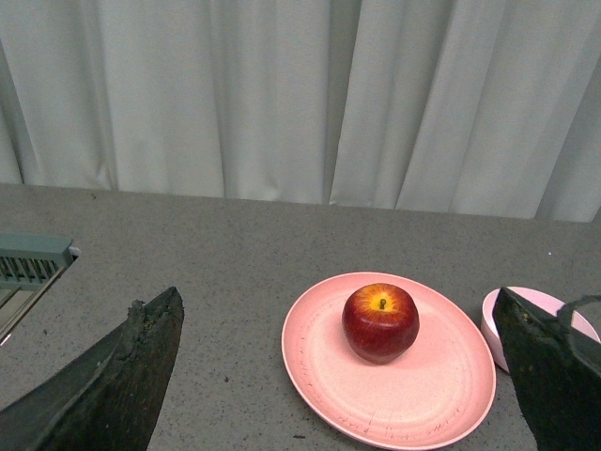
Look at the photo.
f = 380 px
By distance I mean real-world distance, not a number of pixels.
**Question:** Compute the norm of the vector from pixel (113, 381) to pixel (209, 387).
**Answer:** approximately 13.5 in

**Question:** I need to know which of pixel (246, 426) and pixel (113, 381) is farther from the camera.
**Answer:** pixel (246, 426)

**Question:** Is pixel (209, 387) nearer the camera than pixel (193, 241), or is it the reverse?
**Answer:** pixel (209, 387)

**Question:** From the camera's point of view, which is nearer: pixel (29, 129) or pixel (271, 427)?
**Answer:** pixel (271, 427)

